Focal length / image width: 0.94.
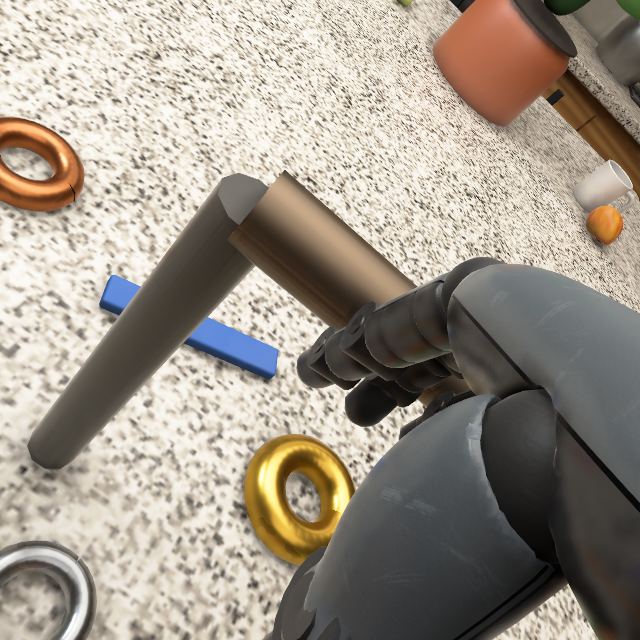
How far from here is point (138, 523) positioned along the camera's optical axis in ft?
1.343

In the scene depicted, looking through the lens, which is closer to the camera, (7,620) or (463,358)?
(463,358)

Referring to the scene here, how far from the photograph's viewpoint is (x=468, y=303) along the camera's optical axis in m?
0.117

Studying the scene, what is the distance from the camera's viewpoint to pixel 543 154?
53.76 inches

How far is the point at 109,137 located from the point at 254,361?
0.849ft

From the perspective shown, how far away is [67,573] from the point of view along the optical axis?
357mm

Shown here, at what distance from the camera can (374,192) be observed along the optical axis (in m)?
0.825

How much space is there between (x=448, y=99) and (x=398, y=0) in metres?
0.283

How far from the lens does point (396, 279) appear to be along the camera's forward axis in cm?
23.4

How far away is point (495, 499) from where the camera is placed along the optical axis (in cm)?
8.1

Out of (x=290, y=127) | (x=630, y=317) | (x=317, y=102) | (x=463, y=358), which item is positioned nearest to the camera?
(x=630, y=317)

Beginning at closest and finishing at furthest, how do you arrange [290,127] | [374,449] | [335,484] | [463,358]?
[463,358] < [335,484] < [374,449] < [290,127]

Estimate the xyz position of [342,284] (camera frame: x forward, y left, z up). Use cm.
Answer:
(22.5, -0.8, 1.3)

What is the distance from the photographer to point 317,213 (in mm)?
225

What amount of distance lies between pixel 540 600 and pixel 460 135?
112.7 centimetres

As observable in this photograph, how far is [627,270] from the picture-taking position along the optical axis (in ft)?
4.289

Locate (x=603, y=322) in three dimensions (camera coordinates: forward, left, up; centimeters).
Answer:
(8.9, -4.2, 0.0)

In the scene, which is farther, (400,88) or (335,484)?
(400,88)

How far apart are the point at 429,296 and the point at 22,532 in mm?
330

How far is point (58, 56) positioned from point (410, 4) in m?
0.978

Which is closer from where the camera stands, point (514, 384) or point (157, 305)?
point (514, 384)

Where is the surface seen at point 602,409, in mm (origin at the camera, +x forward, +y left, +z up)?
(73, -34, -11)

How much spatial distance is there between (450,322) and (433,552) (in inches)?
1.96
